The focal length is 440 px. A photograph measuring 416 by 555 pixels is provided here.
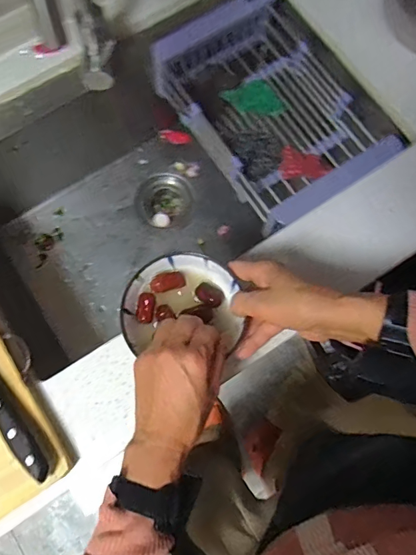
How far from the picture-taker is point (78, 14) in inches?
23.27

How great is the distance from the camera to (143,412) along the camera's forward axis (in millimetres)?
407

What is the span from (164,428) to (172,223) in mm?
499

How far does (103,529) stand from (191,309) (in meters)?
0.242

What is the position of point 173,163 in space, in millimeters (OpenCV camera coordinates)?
(-68, -223, 869)

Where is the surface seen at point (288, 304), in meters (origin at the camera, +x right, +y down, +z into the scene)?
(0.076, 0.026, 0.425)

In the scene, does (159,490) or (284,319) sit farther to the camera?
(284,319)

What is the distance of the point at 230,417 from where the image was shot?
123.6cm

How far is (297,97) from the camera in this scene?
76.6 cm

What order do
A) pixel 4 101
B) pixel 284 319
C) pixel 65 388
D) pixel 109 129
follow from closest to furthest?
pixel 284 319 → pixel 65 388 → pixel 4 101 → pixel 109 129

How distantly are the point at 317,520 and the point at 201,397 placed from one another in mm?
141

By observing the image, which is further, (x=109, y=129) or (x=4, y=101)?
(x=109, y=129)

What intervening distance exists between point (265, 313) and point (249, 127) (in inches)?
16.78

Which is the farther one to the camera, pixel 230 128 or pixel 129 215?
pixel 129 215

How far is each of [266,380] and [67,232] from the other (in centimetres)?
70.9

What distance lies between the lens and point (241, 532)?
43.4 centimetres

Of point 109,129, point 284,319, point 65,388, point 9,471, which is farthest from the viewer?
point 109,129

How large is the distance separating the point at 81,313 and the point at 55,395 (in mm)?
249

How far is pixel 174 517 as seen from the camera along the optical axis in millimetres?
365

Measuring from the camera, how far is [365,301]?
39.8 centimetres

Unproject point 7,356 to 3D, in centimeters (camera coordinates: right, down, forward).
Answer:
(-24.6, 9.7, 53.1)

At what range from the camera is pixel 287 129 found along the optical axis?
755 mm

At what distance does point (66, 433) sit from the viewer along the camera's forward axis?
0.526 metres
